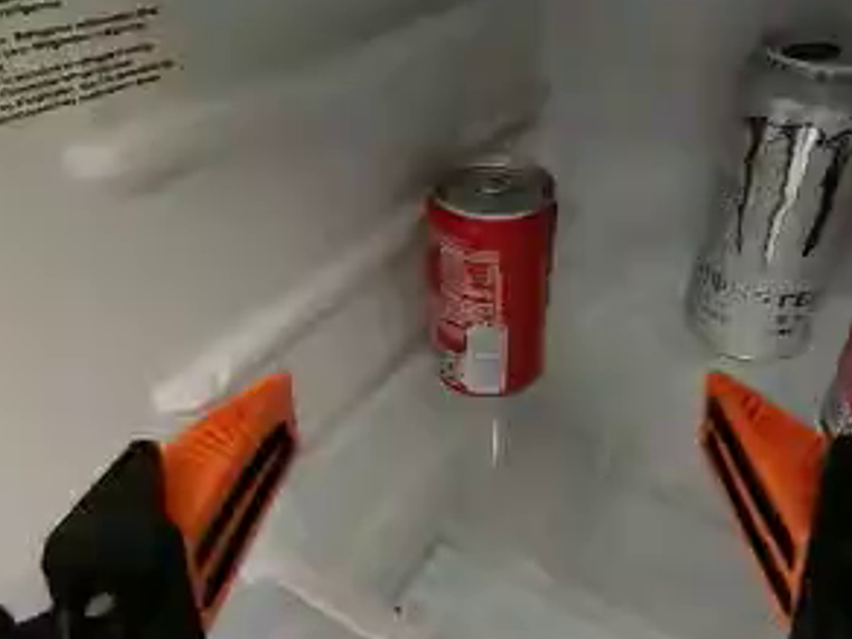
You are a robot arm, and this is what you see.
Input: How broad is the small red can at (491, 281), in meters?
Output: 0.052
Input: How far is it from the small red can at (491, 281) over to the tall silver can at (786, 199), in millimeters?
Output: 132
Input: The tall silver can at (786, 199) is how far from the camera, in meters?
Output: 0.302
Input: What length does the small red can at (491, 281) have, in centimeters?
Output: 10.8
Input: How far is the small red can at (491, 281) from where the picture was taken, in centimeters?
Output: 29.4
